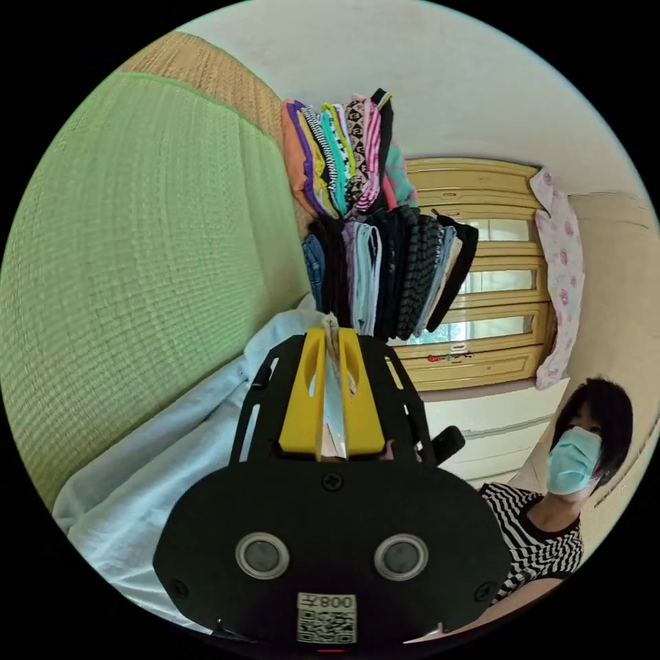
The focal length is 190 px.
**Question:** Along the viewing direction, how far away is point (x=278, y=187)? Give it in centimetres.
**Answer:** 30.6

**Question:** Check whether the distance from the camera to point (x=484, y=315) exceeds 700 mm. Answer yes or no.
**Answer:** Yes

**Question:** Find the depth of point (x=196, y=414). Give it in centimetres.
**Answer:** 14.9

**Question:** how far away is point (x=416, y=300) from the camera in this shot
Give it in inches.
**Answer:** 17.6

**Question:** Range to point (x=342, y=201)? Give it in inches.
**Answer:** 16.6

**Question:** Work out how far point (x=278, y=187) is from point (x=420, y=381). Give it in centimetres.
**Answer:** 136.1

